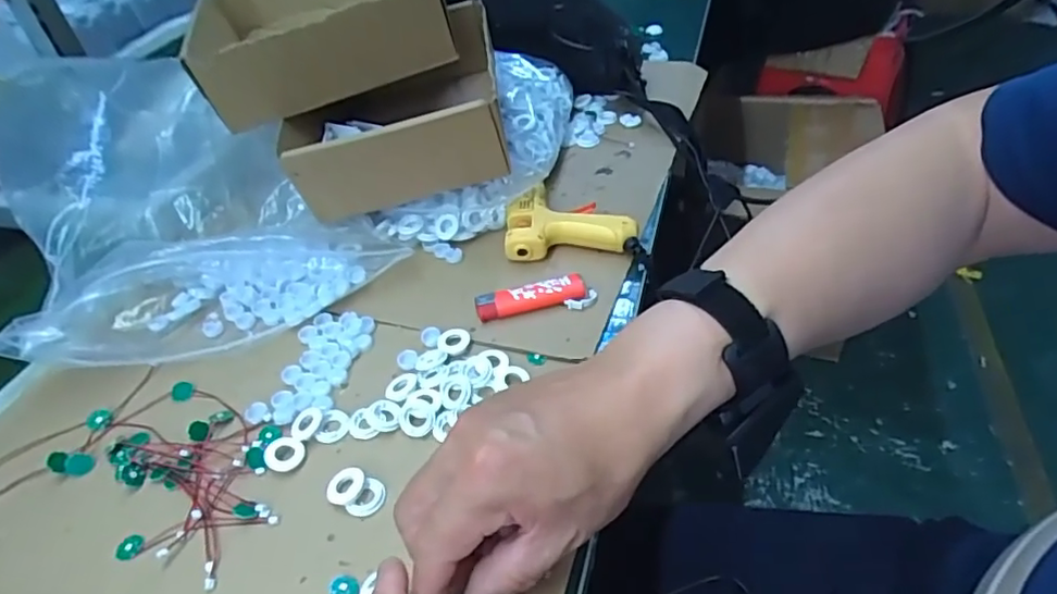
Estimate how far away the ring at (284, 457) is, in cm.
39.3
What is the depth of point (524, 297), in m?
0.47
